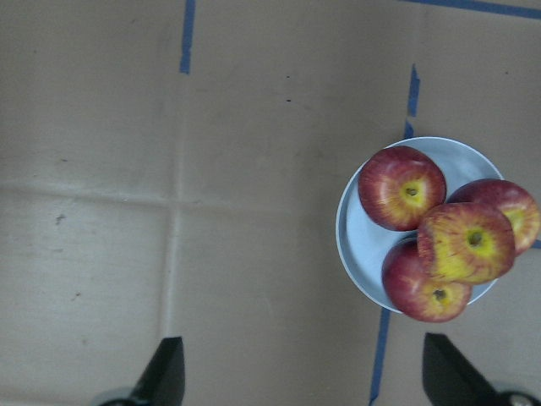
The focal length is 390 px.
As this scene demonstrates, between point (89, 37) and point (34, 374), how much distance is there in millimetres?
358

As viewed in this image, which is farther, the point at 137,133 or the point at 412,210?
the point at 137,133

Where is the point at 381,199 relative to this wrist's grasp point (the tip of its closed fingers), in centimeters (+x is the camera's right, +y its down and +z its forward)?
(8.3, -6.1, 18.1)

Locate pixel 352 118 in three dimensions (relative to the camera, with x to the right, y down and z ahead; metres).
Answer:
(0.083, -0.086, 0.404)

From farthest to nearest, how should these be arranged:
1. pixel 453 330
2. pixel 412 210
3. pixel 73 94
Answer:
pixel 453 330
pixel 73 94
pixel 412 210

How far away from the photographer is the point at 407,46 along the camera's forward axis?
1.311ft

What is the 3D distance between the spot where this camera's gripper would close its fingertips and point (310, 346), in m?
0.280

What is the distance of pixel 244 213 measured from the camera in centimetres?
41.0

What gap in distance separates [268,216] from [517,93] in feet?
0.946

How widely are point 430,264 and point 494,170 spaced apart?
0.151 metres

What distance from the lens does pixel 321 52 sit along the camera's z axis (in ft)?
1.308

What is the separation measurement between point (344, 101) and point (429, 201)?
0.135m

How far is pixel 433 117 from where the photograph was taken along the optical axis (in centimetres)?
40.5

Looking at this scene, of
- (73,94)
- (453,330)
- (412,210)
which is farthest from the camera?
(453,330)

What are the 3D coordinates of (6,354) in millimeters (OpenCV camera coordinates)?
(-284, 162, 417)

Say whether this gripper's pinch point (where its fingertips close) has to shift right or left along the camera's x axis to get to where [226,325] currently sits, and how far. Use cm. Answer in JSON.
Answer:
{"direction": "left", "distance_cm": 6.0}

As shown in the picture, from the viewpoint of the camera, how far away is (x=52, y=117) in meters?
0.399

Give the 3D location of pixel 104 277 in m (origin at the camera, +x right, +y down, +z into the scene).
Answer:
(-0.176, 0.078, 0.412)

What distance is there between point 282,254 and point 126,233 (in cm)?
16.4

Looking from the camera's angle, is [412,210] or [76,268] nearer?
[412,210]

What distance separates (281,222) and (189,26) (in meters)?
0.219

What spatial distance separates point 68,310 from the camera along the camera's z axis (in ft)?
1.358

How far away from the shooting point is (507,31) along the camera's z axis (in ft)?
1.314

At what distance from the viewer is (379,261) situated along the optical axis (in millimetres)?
409

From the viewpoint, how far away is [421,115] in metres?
0.405

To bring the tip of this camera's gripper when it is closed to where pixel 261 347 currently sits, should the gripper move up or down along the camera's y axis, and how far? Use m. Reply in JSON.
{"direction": "down", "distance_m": 0.097}
